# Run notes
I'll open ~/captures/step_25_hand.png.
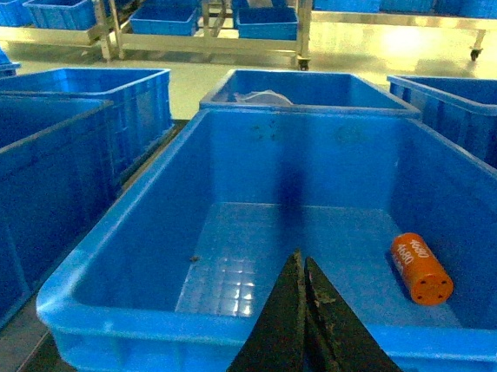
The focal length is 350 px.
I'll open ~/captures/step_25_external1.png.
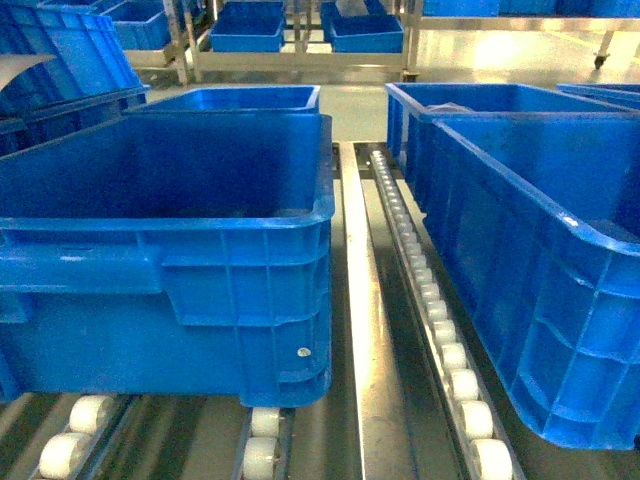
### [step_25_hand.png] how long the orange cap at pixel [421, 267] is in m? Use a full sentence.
Along its longest axis, the orange cap at pixel [421, 267] measures 0.088 m.

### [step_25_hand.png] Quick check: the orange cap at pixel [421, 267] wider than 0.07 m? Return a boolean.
false

